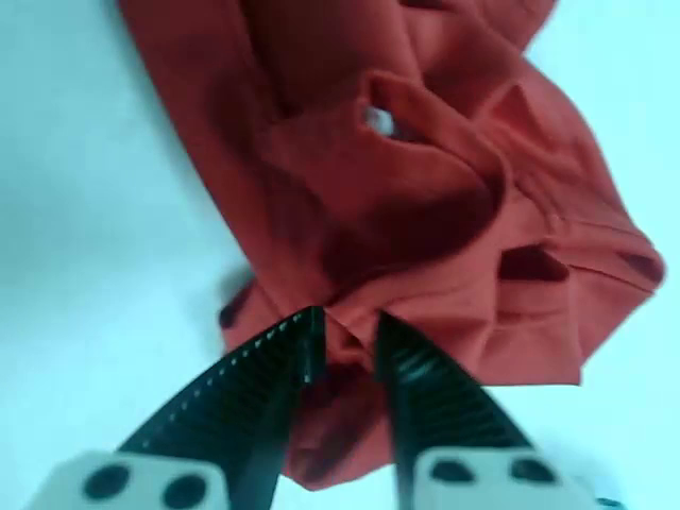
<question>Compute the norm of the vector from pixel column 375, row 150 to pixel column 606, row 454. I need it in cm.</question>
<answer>Around 18.0 centimeters, point to point.</answer>
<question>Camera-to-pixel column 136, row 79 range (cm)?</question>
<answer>Around 14.4 centimeters.</answer>
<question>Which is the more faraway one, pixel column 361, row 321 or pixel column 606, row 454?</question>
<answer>Looks like pixel column 606, row 454.</answer>
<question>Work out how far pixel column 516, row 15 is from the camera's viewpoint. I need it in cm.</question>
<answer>The depth is 16.4 centimeters.</answer>
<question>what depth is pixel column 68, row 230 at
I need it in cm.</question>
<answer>14.7 centimeters.</answer>
